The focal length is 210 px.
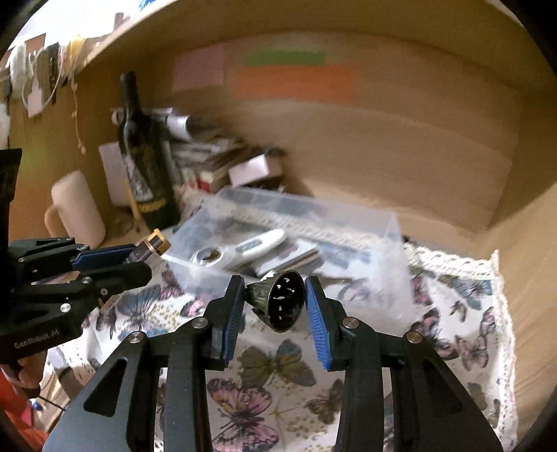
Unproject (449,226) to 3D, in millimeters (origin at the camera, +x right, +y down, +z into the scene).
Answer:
(329, -8, 302)

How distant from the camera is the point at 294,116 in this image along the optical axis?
328 mm

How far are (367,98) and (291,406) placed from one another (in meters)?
0.401

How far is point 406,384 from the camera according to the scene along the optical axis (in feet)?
0.152

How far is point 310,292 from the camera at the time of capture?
10.8cm

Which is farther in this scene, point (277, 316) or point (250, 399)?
point (250, 399)

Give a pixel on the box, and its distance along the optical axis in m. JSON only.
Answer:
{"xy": [393, 226], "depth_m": 0.243}

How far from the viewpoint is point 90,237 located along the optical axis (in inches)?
12.04

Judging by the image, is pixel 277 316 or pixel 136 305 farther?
pixel 136 305

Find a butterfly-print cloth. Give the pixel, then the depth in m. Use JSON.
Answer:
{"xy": [265, 393], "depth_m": 0.159}

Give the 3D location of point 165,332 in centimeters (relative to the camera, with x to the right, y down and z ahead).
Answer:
(-12.3, 11.7, 20.5)

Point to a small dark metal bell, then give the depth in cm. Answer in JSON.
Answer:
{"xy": [279, 301], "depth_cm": 11.8}

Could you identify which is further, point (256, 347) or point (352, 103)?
point (352, 103)

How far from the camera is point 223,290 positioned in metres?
0.204

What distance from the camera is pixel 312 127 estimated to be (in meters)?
0.328

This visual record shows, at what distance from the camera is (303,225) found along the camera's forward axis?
0.337m

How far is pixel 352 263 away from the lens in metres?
0.291

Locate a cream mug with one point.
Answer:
[77,209]

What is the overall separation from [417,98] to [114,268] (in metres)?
0.403

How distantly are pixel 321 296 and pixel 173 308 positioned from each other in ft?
0.670

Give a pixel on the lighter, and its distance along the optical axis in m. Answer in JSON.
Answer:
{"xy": [153, 245], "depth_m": 0.136}

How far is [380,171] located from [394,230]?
0.423ft
